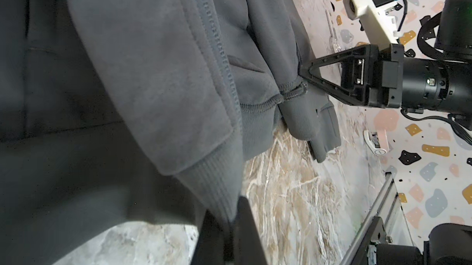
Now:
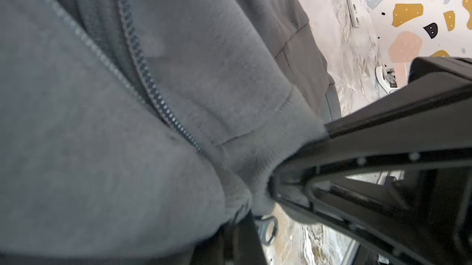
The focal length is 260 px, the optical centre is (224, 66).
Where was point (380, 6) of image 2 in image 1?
hidden
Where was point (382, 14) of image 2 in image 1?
hidden
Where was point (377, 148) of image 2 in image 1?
moved
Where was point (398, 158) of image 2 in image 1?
moved
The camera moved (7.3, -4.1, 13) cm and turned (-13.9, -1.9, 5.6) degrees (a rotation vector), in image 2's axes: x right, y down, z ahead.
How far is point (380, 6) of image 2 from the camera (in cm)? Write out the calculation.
Same point in image 1: hidden, so can't triangulate
Depth ≈ 52.9 cm
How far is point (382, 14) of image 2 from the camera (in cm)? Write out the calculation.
Same point in image 1: hidden, so can't triangulate
Depth ≈ 52.7 cm
